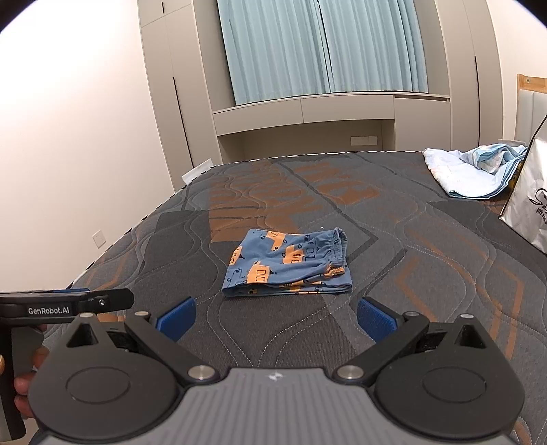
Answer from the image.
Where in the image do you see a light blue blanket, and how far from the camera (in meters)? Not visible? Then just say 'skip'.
[472, 171], 0.77 m

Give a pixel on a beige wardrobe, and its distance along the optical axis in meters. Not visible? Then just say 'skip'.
[308, 113], 1.63 m

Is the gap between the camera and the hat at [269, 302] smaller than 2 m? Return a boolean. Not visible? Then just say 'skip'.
skip

